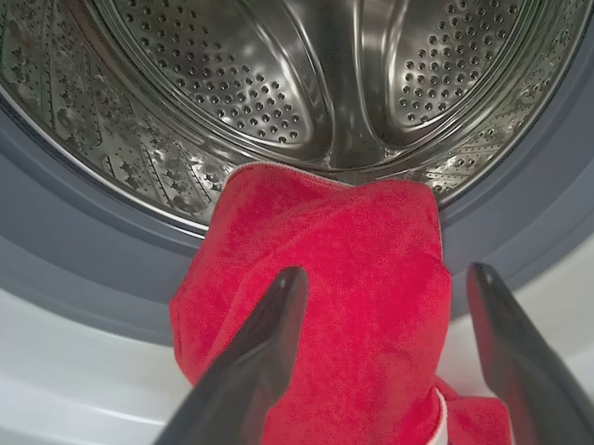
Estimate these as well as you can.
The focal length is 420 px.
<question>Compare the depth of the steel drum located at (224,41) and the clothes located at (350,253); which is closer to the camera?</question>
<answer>clothes</answer>
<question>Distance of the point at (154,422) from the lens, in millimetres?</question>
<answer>269</answer>
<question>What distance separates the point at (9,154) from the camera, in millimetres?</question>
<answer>227</answer>
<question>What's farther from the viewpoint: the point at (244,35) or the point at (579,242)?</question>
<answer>point at (244,35)</answer>
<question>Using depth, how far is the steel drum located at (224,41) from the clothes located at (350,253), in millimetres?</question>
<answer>387</answer>
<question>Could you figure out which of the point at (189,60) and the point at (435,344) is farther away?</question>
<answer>point at (189,60)</answer>
